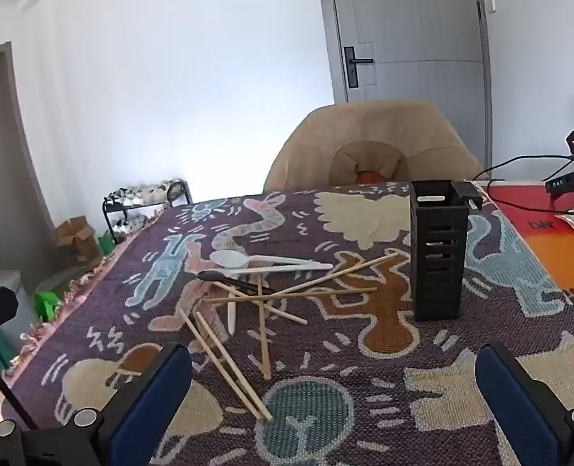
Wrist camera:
Question: Give me the depth of the white plastic spoon located at (242,260). Measure in feet.
Answer: about 1.5 ft

Question: I'm trying to figure out how much farther back point (288,78) is than point (541,376). Any idea (feet)?
Answer: about 5.0 ft

Question: What's the range from the camera to point (199,160) (feet)?
Answer: about 6.8 ft

Question: How far from the camera would you say point (461,24) is (feet)?
Answer: about 4.5 ft

Question: Point (153,89) — depth (feet)?
Answer: about 6.2 ft

Question: Give me the range from the camera to point (429,144). Measure in feet.
Answer: about 2.4 ft

Question: What distance separates point (157,113) from the camera (feet)?
Answer: about 6.5 ft

